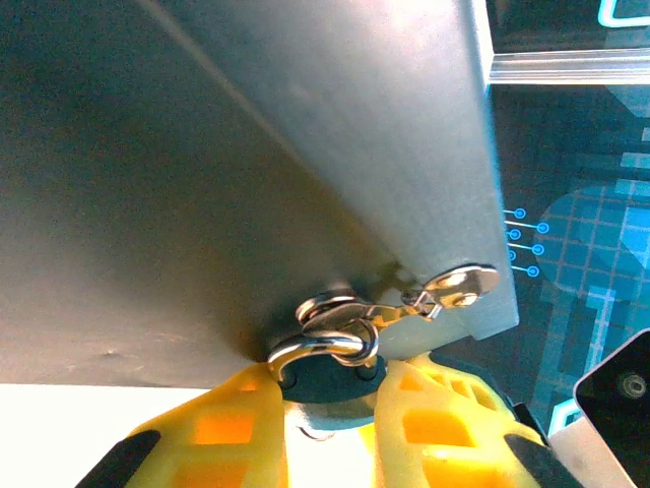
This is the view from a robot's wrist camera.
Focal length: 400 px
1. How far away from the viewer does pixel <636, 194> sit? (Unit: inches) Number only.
23.5
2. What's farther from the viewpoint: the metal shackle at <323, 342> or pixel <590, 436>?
pixel <590, 436>
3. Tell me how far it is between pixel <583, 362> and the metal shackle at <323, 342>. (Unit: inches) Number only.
26.5
